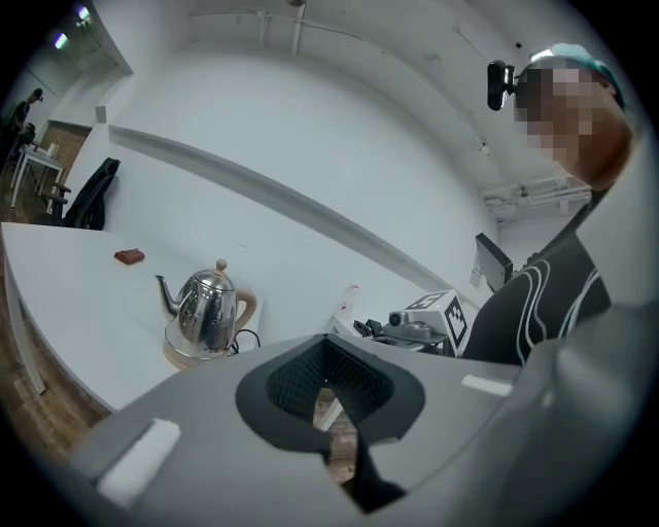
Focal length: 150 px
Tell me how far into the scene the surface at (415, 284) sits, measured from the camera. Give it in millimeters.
That's 1512 millimeters.
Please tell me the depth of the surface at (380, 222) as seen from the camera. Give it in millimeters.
Close to 1197 millimeters.
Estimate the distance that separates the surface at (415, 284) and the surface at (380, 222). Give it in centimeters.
roughly 81.3 centimeters
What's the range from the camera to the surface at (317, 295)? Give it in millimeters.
Roughly 1236 millimeters from the viewpoint.
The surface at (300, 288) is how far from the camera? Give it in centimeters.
119.6 centimeters, roughly.
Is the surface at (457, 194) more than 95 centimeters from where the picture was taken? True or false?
True.
